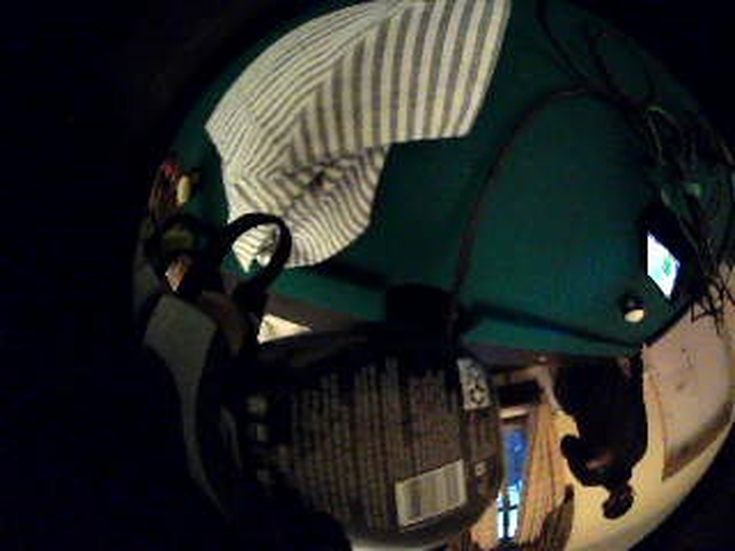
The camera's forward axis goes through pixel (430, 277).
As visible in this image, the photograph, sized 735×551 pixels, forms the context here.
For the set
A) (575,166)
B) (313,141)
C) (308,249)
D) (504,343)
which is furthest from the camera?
(504,343)

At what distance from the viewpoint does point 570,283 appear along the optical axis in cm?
22.0

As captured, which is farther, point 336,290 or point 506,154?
point 336,290

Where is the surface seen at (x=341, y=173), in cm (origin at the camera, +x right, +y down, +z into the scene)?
(-7.2, -8.4, 12.4)

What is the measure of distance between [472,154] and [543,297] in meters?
0.210

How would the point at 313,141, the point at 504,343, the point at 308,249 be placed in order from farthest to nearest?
the point at 504,343 → the point at 308,249 → the point at 313,141

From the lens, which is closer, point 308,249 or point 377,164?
point 377,164

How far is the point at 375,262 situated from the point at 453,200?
10.9 cm

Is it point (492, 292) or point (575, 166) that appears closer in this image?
point (575, 166)

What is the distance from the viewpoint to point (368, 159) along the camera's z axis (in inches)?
4.87

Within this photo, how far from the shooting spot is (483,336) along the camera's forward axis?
0.809ft

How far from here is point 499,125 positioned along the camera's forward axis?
0.368 feet

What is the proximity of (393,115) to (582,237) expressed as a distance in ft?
0.748

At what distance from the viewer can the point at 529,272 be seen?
0.210m

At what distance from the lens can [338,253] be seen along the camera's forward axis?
20.0 centimetres

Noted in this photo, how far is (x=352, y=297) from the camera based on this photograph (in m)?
0.219

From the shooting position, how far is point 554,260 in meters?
0.198

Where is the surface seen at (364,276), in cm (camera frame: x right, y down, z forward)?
(-8.1, -0.1, 21.8)

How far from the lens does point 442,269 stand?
213 mm

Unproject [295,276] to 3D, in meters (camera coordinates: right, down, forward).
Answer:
(-0.172, -0.001, 0.198)

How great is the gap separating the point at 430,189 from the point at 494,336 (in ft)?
0.678

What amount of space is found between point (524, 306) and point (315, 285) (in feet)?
0.936

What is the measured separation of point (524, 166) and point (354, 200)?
15.5cm
